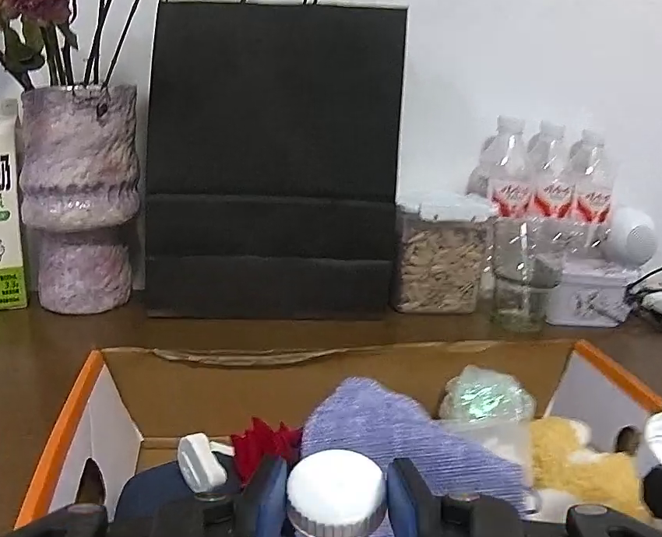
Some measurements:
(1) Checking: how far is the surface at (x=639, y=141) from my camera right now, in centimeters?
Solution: The depth is 71.1 cm.
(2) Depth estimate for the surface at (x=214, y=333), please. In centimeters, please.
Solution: Estimated at 55.0 cm.
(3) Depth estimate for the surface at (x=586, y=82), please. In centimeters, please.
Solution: 68.2 cm.
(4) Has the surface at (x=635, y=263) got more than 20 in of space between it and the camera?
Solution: yes
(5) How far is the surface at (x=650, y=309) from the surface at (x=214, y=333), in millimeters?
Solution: About 530 mm.
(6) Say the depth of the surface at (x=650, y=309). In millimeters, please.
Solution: About 661 mm from the camera.
